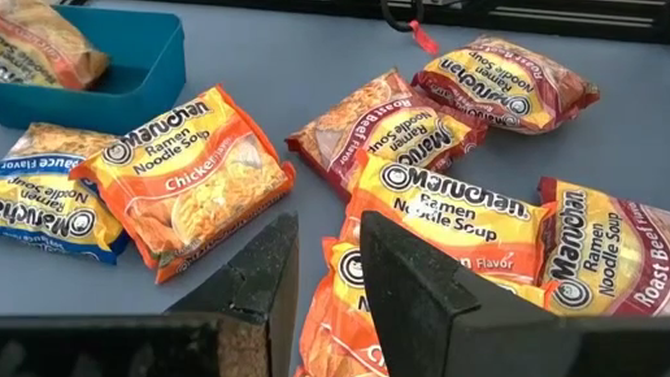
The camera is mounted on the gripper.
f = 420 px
the yellow-and-blue packet at (33, 207) observed depth: 0.311 metres.
lateral move to align with the yellow-and-blue packet at (33, 207): Left: 0.203 metres.
